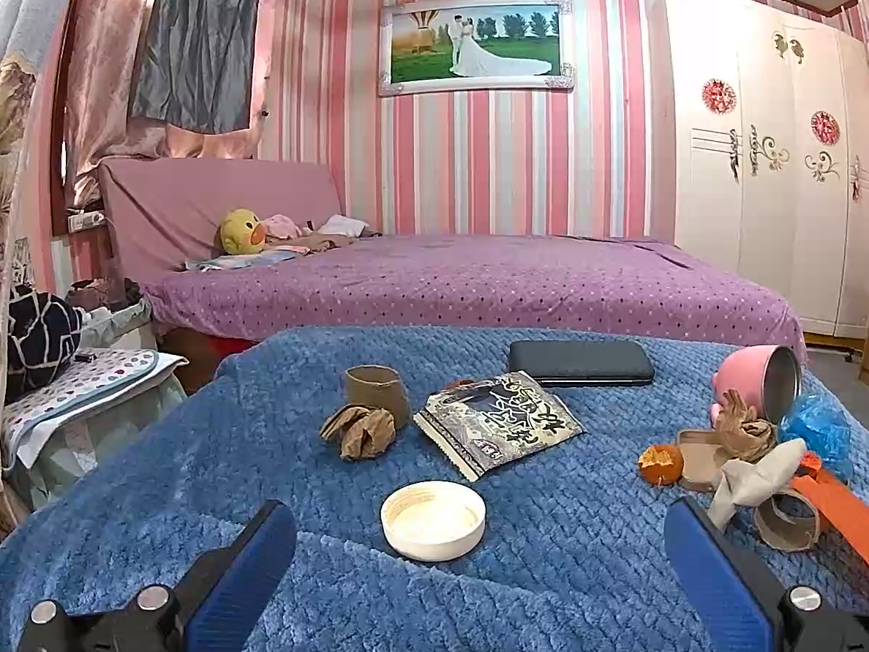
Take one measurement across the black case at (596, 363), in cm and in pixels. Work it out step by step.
Actual size ≈ 15.9 cm
Edges: (507, 364), (652, 363)
Size in pixels = sqrt((652 - 507)^2 + (364 - 363)^2) = 145 px
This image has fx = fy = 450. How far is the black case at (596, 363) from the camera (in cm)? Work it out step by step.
Distance = focal length * actual size / size in pixels = 450 * 15.9 / 145 = 49.3 cm
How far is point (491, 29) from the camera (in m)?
2.393
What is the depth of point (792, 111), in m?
1.798
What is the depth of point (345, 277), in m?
1.249
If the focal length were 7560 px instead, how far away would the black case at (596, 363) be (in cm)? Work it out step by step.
Distance = focal length * actual size / size in pixels = 7560 * 15.9 / 145 = 829.0 cm
